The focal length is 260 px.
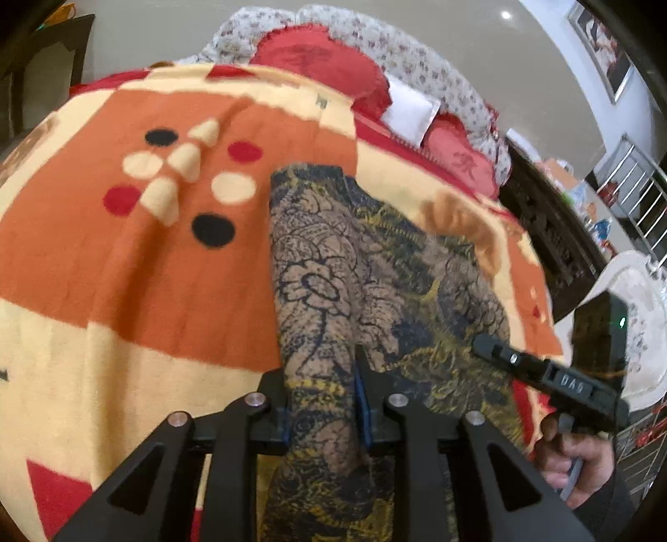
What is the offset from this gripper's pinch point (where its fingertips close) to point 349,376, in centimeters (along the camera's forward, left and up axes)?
(-4.1, -1.0, 0.1)

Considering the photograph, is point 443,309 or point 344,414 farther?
point 443,309

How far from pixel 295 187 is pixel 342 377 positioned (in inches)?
4.84

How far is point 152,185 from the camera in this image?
0.428 feet

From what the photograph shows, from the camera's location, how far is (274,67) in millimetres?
472

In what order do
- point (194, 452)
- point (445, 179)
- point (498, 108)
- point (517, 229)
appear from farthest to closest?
point (498, 108) > point (517, 229) > point (445, 179) > point (194, 452)

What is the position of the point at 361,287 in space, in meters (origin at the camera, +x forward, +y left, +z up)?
(0.145, -0.022, -0.002)

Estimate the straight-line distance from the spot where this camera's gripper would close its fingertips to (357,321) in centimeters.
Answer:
2.4

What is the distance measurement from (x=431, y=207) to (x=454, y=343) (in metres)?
0.166

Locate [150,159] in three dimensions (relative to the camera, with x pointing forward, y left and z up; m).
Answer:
(0.150, 0.136, 0.099)

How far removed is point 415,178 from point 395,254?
149 millimetres

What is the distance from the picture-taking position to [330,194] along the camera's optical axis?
164mm

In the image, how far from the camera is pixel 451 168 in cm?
72.5

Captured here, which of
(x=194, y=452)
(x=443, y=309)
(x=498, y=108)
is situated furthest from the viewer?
(x=498, y=108)

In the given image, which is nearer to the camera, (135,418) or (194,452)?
(194,452)

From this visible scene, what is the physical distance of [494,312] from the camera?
0.186m

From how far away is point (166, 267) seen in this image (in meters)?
0.133

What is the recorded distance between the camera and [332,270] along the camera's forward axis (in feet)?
0.386

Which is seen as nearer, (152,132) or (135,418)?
(135,418)

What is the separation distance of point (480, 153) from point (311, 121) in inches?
35.64

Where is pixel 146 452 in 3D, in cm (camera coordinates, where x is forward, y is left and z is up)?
(4.7, 5.0, -4.8)

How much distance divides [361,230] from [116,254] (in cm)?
15.8

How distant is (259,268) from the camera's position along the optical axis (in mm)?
167

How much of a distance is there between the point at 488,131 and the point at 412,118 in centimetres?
49.0

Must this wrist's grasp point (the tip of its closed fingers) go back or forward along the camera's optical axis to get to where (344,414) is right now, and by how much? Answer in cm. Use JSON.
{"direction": "back", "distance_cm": 4.9}

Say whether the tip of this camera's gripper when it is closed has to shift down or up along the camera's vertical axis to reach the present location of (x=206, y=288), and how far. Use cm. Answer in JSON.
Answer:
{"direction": "up", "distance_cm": 3.2}

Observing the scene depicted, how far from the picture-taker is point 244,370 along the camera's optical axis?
130 mm
